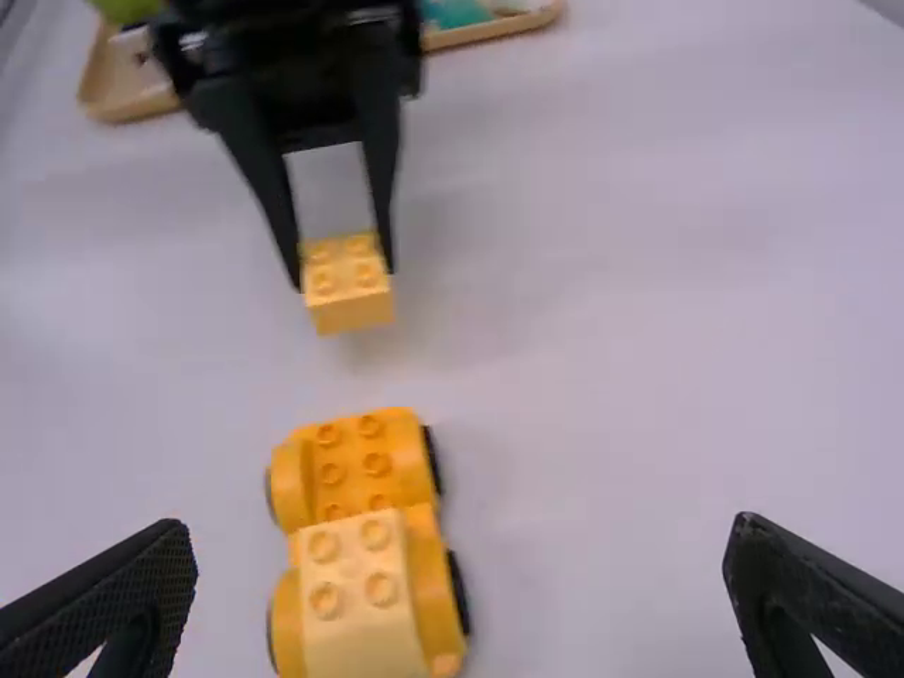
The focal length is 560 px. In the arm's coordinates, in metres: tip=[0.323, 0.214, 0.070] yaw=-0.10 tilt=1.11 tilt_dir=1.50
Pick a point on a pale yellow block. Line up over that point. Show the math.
Pale yellow block: pixel (359, 625)
Where the gripper would land: (485, 653)
Error right in the picture ≈ -0.033 m
Error up in the picture ≈ 0.003 m
Picture right, in the arm's axes = (cos(yaw), sin(yaw)) = (cos(-0.10), sin(-0.10)) = (0.995, -0.100)
Picture up, in the arm's axes = (-sin(yaw), cos(yaw)) = (0.100, 0.995)
Move = error right × picture right + error up × picture up = -0.033 × (0.995, -0.100) + 0.003 × (0.100, 0.995) = (-0.033, 0.006) m
Goal = tip + move = (0.323, 0.214) + (-0.033, 0.006) = (0.290, 0.220) m
Distance to move = √((-0.033)² + 0.006²) = 0.034 m
Lined up before moving (within 0.02 m)? 0.034 ≥ 0.02, so no
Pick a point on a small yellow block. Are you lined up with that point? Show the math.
Small yellow block: pixel (346, 281)
Where the gripper would land: (485, 653)
Error right in the picture ≈ -0.046 m
Error up in the picture ≈ 0.121 m
Picture right, in the arm's axes = (cos(yaw), sin(yaw)) = (cos(-0.10), sin(-0.10)) = (0.995, -0.100)
Picture up, in the arm's axes = (-sin(yaw), cos(yaw)) = (0.100, 0.995)
Move = error right × picture right + error up × picture up = -0.046 × (0.995, -0.100) + 0.121 × (0.100, 0.995) = (-0.034, 0.125) m
Goal = tip + move = (0.323, 0.214) + (-0.034, 0.125) = (0.289, 0.339) m
Distance to move = √((-0.034)² + 0.125²) = 0.130 m
Lined up (within 0.02 m)? 0.130 ≥ 0.02, so no
